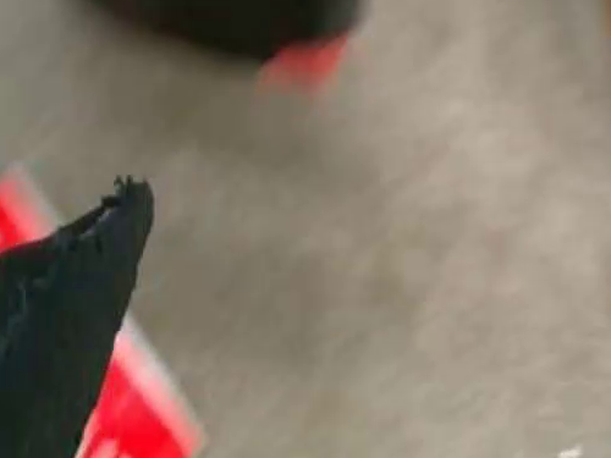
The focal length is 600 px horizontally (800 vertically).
Does the point at <4, 38> lie farther from the camera than the point at <365, 197>? True or false?
false
distance from camera to the point at <466, 386> in cm? Digits only.
44.0
Any idea how far the point at <466, 386> is from the point at <4, 38> in cm? Digits only.
36.5
Estimate the camera's range to the point at <463, 343>. Report lengths in cm. Digits only.
45.2
Determine the distance from the point at <365, 197> to the point at <496, 426>. Report lengths in cm. Digits only.
16.3
i need the depth for the point at <496, 426>
Report lengths in cm. Digits only.
43.9
How far away does the point at <461, 197> sit from the point where this was shot in cm? Digits only.
50.0
Is the point at <457, 246> more distant from the camera than 80 centimetres? True or false?
false
